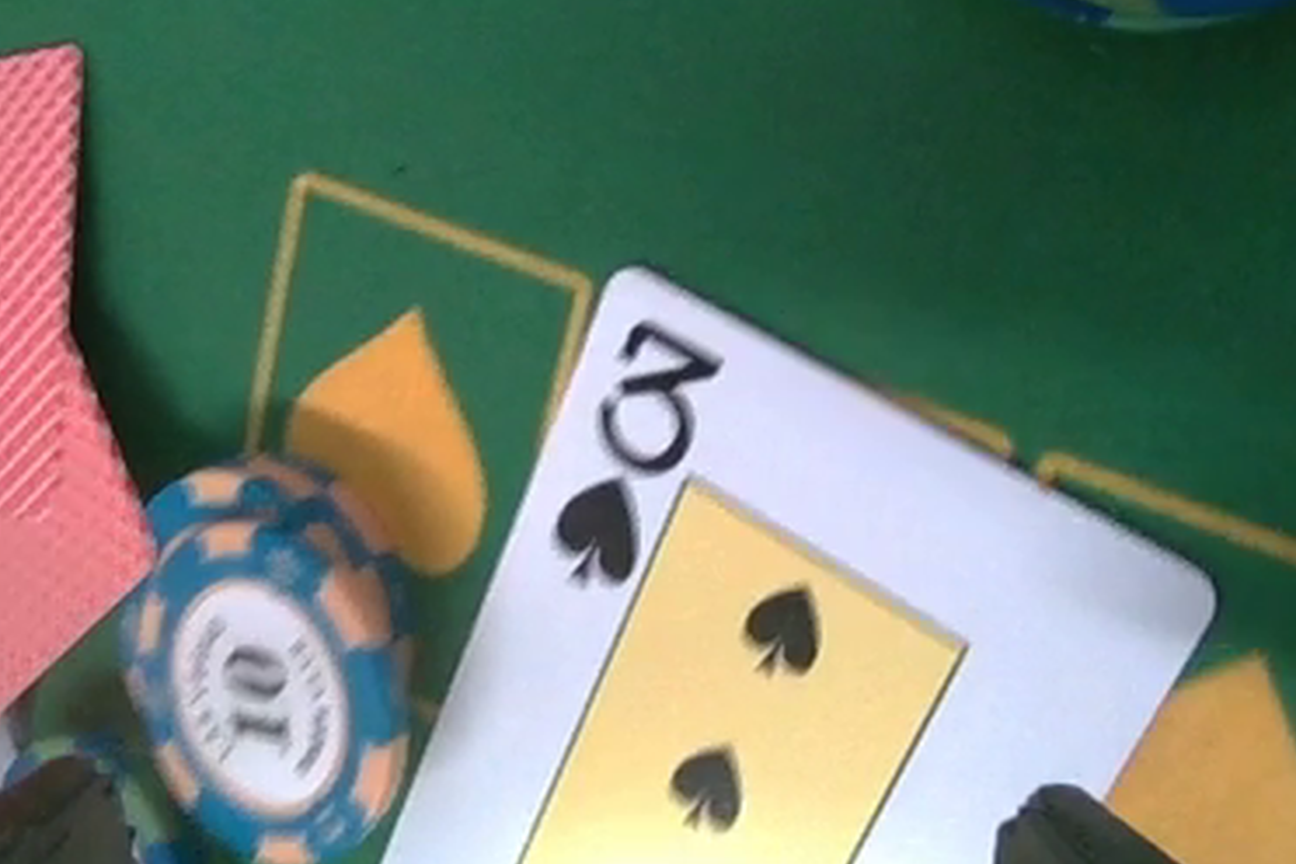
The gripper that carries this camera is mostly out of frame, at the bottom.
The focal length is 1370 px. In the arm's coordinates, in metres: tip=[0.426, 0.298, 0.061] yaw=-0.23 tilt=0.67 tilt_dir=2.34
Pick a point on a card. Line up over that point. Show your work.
Card: pixel (792, 639)
Spot straight below the gripper: (824, 684)
Error right in the image ≈ -0.004 m
Error up in the image ≈ 0.003 m
Image right, in the arm's axes = (cos(yaw), sin(yaw)) = (cos(-0.23), sin(-0.23)) = (0.974, -0.228)
Image up, in the arm's axes = (-sin(yaw), cos(yaw)) = (0.228, 0.974)
Move = error right × image right + error up × image up = -0.004 × (0.974, -0.228) + 0.003 × (0.228, 0.974) = (-0.003, 0.004) m
Goal = tip + move = (0.426, 0.298) + (-0.003, 0.004) = (0.423, 0.302) m
Distance to move = √((-0.003)² + 0.004²) = 0.005 m
Lined up already (within 0.02 m)? 0.005 < 0.02, so yes
